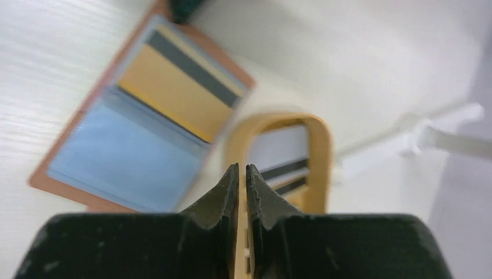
If the camera had to dodge the yellowish credit card at (169,93), which way should it dodge, right or left? right
From the camera's view, is it false that the yellowish credit card at (169,93) is to the left of the gripper? no
